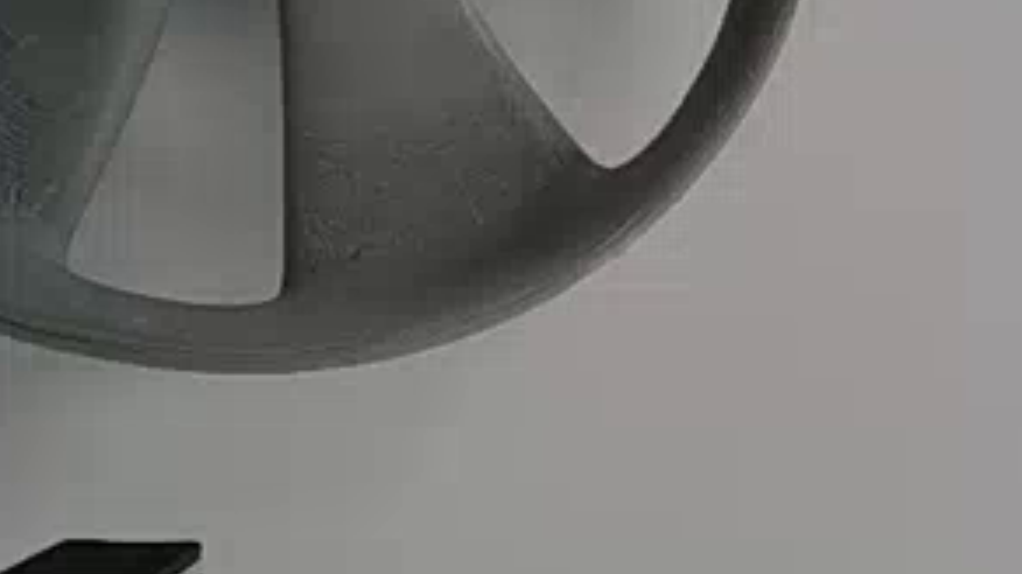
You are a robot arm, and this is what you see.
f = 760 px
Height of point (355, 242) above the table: 0.091 m
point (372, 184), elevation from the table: 0.090 m
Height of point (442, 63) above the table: 0.088 m
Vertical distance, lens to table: 0.284 m
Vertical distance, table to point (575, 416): 0.000 m
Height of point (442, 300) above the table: 0.097 m
